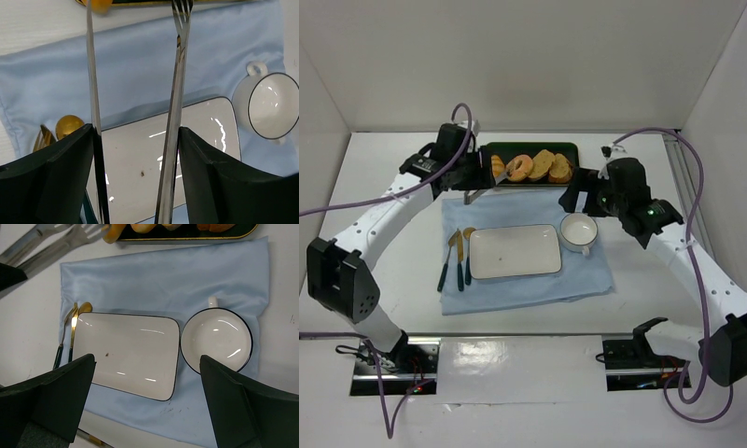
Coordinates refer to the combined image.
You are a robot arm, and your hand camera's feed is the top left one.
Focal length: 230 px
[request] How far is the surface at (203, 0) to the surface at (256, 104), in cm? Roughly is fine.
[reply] 20 cm
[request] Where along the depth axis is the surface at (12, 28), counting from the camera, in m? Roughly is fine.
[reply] 0.28 m
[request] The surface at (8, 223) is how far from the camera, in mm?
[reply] 61 mm
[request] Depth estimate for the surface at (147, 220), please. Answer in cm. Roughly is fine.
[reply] 37 cm
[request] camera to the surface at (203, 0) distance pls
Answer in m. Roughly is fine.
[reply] 0.33 m
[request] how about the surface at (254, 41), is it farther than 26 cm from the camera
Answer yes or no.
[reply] yes
